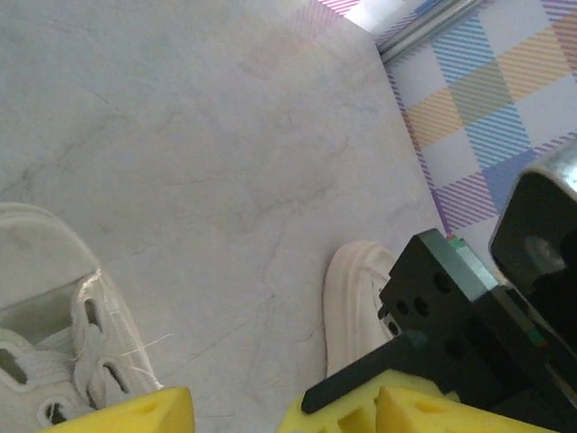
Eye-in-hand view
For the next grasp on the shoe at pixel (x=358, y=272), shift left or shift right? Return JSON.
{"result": "right"}
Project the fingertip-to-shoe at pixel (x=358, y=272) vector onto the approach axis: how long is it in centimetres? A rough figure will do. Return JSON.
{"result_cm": 28}
